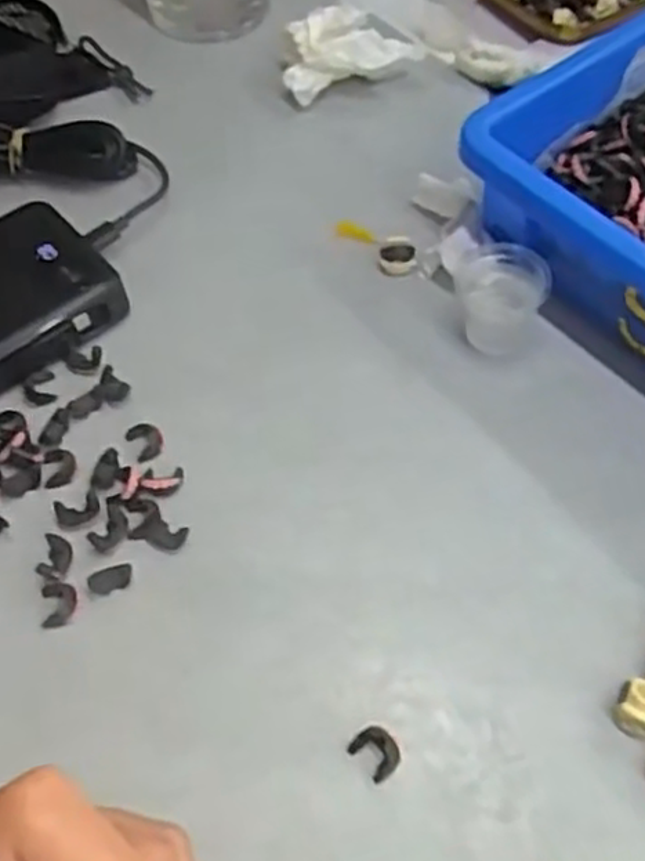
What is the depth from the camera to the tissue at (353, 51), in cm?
48.2
